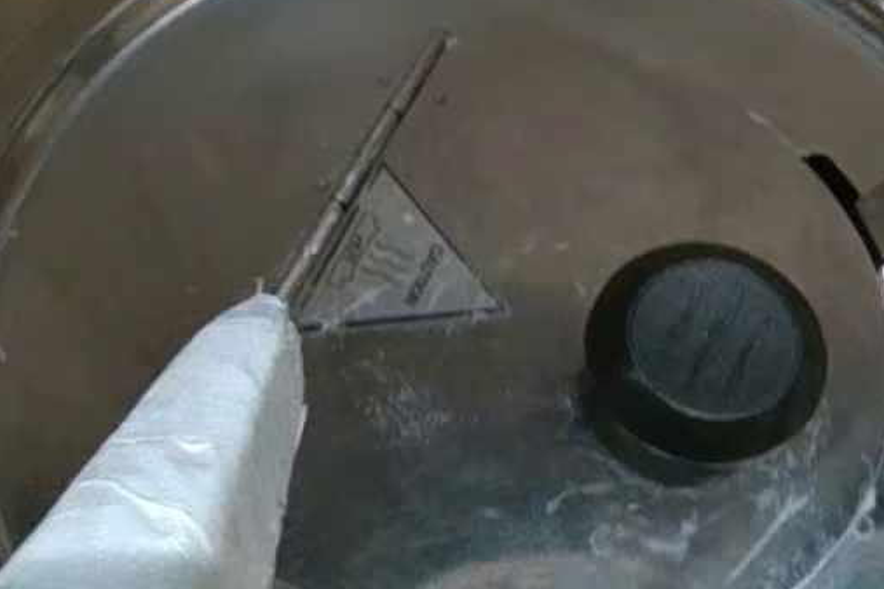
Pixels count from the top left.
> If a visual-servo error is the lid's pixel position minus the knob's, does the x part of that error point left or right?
Left.
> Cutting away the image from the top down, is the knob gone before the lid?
No.
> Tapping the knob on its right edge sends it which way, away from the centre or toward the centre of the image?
Toward the centre.
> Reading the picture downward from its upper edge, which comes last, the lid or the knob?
The knob.
